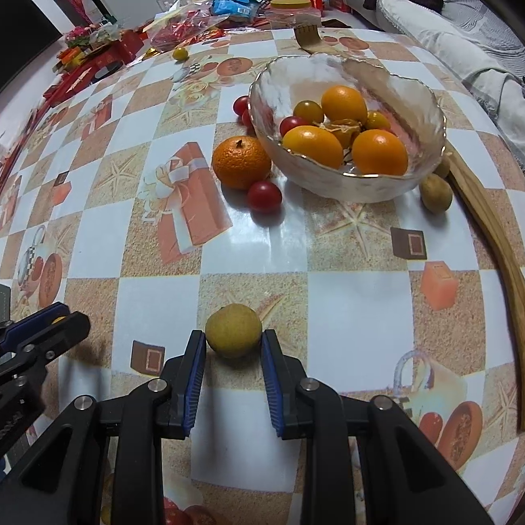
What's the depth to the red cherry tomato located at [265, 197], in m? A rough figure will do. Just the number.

0.14

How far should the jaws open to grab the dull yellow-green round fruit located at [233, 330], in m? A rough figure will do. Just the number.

0.03

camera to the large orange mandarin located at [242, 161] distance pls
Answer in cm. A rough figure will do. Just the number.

13

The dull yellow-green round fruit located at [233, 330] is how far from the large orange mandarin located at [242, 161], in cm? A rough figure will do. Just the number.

9

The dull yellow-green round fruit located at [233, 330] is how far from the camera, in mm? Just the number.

110

